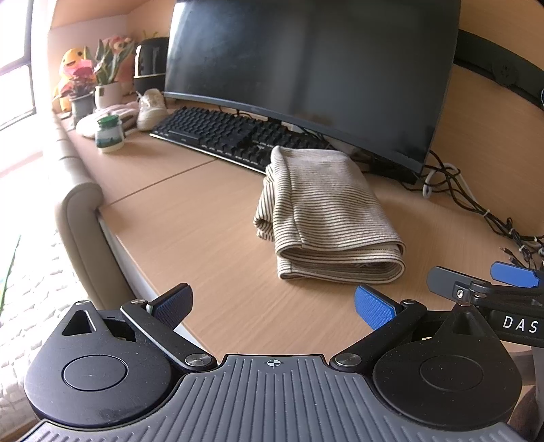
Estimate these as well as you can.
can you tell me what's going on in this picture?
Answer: a black gripper with blue-tipped fingers is facing a folded striped cloth, with a big screen, a keyboard and some odds and ends behind it.
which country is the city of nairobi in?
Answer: kenya
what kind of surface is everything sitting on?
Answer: it's all on a light brown, wood-toned desk.
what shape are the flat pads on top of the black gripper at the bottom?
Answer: round, like discs
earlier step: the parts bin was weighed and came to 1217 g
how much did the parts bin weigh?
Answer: 1217 g
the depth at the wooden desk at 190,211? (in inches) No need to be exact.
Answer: 14
